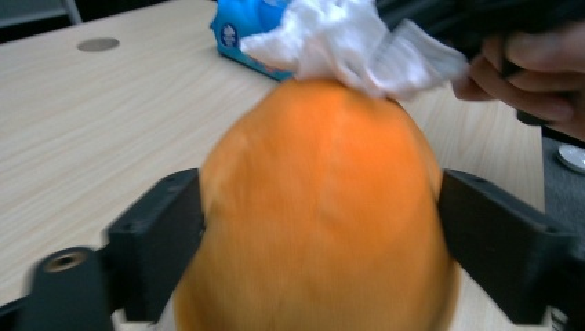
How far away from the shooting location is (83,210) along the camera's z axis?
201mm

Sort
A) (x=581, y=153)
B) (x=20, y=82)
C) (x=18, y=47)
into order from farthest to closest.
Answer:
(x=581, y=153)
(x=18, y=47)
(x=20, y=82)

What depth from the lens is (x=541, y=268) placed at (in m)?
0.064

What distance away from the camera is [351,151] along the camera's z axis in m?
0.087

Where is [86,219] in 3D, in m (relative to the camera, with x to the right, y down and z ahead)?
(-0.135, 0.036, 0.195)

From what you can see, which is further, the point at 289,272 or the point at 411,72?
the point at 411,72

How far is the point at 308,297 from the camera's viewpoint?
7.7 cm

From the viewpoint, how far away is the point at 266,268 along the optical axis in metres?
0.080

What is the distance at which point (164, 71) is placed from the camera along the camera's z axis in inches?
13.72

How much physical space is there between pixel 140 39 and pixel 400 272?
457 mm

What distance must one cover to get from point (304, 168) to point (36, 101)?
322mm

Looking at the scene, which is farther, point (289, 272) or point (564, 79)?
point (564, 79)

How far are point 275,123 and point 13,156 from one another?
252 mm

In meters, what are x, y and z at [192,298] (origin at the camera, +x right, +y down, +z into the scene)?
(-0.029, 0.038, 0.086)

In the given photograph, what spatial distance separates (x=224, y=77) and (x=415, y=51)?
0.271 m

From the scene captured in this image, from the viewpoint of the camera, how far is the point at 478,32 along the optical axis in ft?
0.386

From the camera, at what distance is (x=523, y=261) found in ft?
0.216

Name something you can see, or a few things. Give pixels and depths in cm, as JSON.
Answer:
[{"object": "fruit", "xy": [318, 171], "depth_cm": 9.8}]
